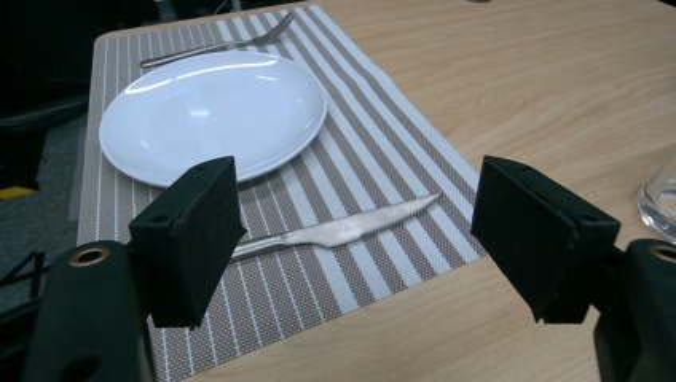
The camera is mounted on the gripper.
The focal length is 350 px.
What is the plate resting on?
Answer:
The plate is resting on a striped placemat.
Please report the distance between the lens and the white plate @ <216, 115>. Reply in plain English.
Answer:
The camera is separated from the white plate @ <216, 115> by 33.4 cm.
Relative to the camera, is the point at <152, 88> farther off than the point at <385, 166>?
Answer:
Yes
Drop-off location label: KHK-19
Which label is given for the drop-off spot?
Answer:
KHK-19
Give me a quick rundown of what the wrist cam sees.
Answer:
A wooden table is set with a striped placemat holding an oval-looking white plate, a fork and a knife. A clear glass item is partly visible at the right edge. Two dark gripper fingers frame the view from either side.
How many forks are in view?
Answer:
There is one fork.
